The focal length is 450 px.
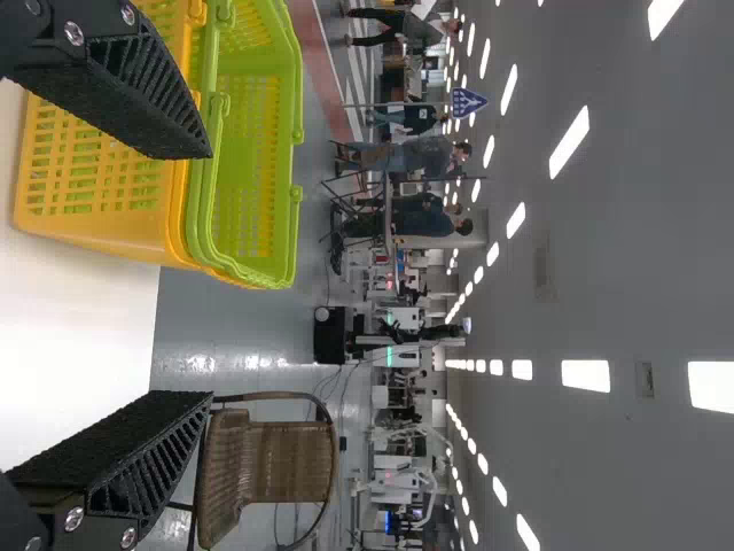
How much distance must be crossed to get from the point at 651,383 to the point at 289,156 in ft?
11.317

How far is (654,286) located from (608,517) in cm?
211.0

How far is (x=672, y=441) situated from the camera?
2.936 meters

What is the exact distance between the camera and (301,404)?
4.130 m

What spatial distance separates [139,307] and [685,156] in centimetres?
325.9

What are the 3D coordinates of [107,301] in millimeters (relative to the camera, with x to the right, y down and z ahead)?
(-334, 36, 566)

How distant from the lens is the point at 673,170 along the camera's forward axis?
2.934 meters

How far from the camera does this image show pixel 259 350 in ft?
10.124

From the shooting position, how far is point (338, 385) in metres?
5.824

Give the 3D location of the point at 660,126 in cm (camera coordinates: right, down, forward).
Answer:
(199.4, -101.4, 310.1)

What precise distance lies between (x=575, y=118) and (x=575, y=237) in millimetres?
1208

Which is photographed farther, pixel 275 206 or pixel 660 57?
pixel 660 57

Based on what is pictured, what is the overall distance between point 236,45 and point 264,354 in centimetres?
275.3

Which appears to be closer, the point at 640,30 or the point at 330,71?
the point at 640,30

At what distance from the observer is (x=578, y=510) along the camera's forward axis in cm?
445.9

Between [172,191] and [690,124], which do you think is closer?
[172,191]

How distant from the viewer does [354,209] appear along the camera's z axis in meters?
6.396

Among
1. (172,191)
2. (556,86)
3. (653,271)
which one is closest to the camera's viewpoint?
(172,191)

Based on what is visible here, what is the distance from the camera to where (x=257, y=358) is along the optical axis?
303.3 centimetres

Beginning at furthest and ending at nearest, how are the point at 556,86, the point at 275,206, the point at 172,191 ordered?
the point at 556,86 > the point at 275,206 > the point at 172,191

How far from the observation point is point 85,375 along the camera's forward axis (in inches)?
20.87

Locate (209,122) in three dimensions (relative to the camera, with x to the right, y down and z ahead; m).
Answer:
(-0.143, -0.133, 0.395)

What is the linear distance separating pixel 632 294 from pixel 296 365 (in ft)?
9.152
